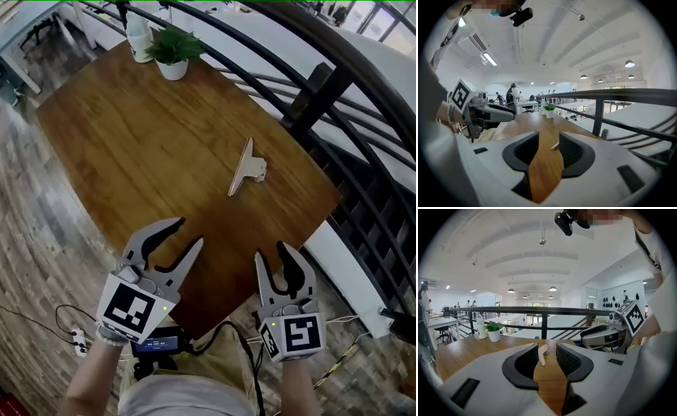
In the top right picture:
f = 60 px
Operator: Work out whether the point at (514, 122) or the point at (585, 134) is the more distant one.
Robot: point at (514, 122)
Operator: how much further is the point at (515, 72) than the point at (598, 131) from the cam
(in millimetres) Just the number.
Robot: 3438
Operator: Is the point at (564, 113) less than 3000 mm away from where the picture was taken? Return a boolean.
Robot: False
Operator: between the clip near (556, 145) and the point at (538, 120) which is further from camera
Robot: point at (538, 120)
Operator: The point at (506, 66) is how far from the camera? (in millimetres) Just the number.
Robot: 3543
